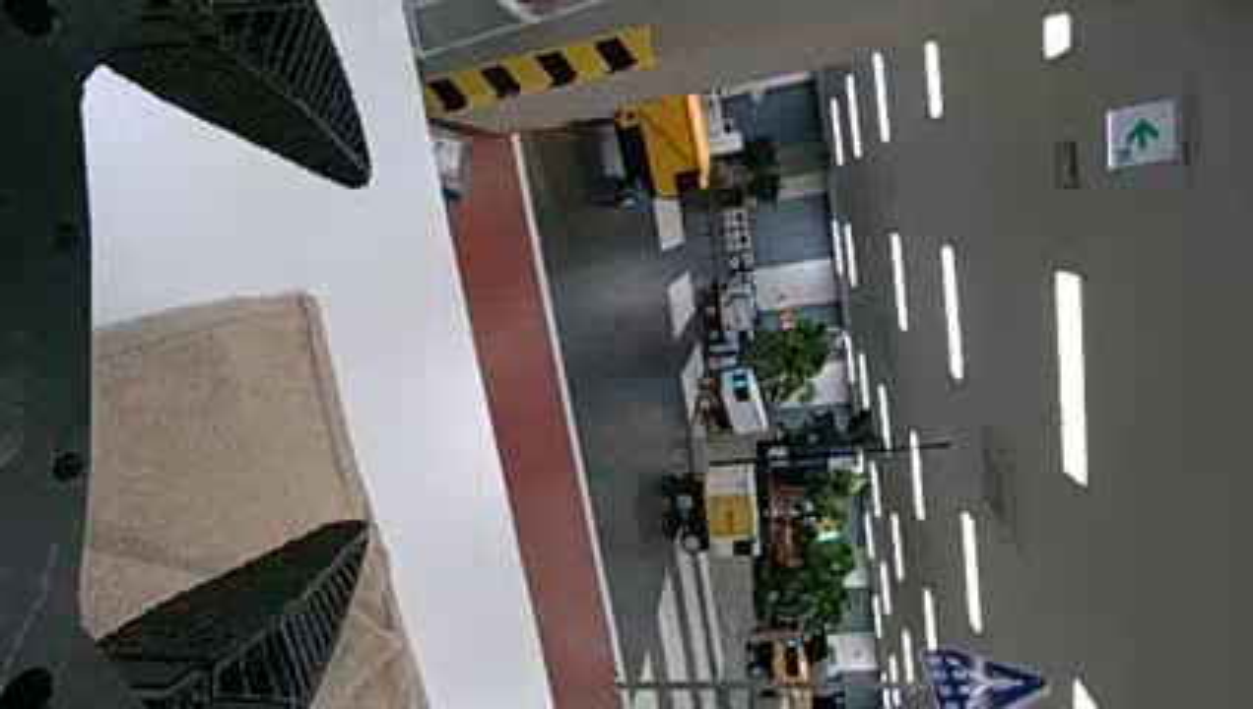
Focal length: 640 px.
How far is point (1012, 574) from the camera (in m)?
5.295
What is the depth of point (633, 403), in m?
4.731
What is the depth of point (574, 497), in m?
3.255
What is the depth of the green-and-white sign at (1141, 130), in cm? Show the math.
True size ≈ 21.6 cm
Opposite edges: (1139, 107), (1146, 163)
Size in pixels = √((1146 − 1139)² + (163 − 107)²) = 56 px
Distance = focal length × true size / size in pixels = 640 × 21.6 / 56 = 246.9 cm
